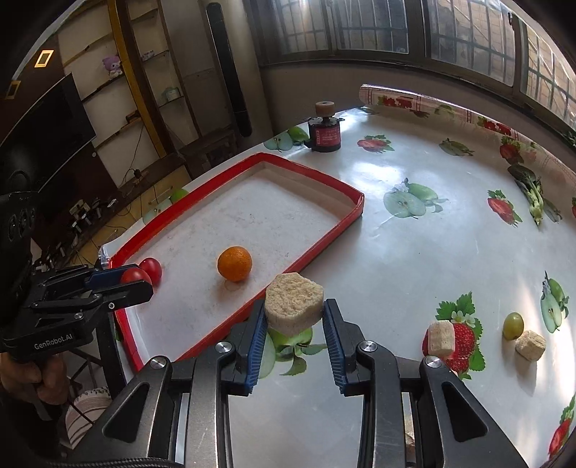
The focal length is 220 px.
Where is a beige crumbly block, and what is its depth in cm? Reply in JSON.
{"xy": [293, 307], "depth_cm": 10.3}
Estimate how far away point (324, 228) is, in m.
0.253
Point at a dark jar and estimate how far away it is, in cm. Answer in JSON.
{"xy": [324, 133], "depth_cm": 34.9}
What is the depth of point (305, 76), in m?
1.363
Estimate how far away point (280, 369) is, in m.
0.164
